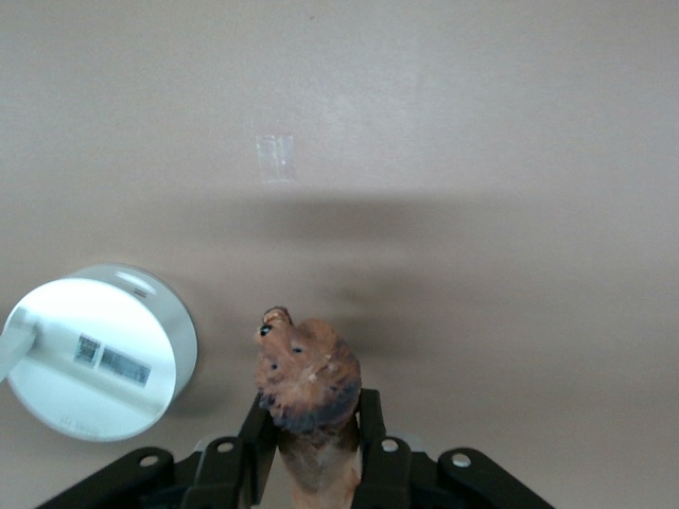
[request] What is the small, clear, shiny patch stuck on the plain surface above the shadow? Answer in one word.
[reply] Tape
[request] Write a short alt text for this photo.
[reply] A black gripper holds a reddish-brown animal figurine near a white round-based object on a plain beige surface.
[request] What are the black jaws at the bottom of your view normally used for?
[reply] Gripping and holding objects
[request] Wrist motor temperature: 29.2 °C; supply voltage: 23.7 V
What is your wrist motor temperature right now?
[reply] My wrist motor temperature is 29.2 °C.
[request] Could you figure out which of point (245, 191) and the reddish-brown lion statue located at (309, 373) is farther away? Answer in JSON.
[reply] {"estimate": "point (245, 191)"}
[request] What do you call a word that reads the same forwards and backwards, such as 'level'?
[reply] A word that reads the same forwards and backwards is called a palindrome.
